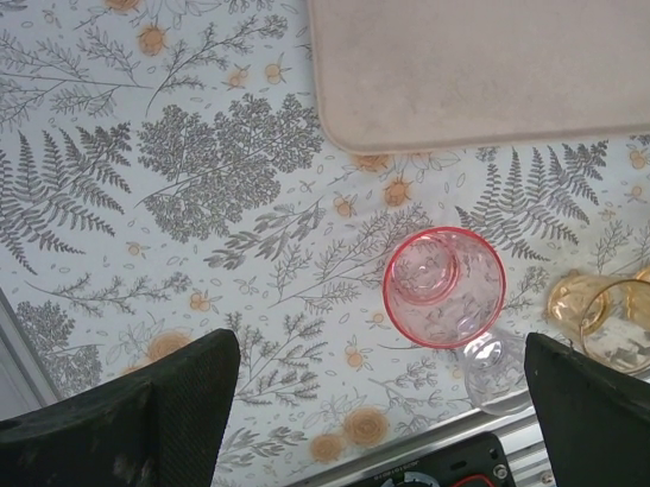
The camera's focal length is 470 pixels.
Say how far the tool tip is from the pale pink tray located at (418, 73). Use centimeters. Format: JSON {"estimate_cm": 29.0}
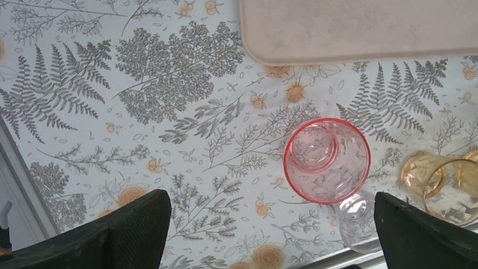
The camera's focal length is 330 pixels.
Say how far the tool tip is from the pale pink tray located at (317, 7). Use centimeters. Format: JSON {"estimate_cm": 29.6}
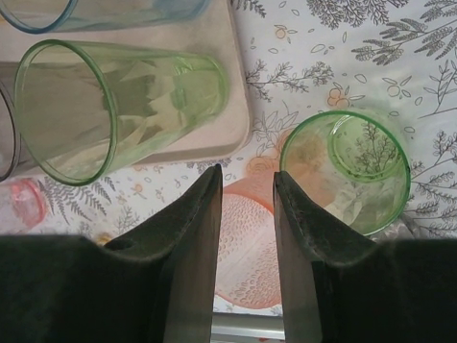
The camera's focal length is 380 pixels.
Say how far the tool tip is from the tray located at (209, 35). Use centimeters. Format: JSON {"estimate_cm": 19.6}
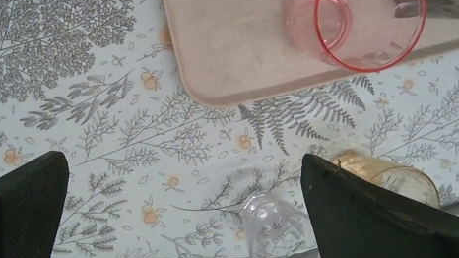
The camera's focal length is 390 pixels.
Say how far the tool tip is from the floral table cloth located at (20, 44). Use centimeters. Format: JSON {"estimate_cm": 25.4}
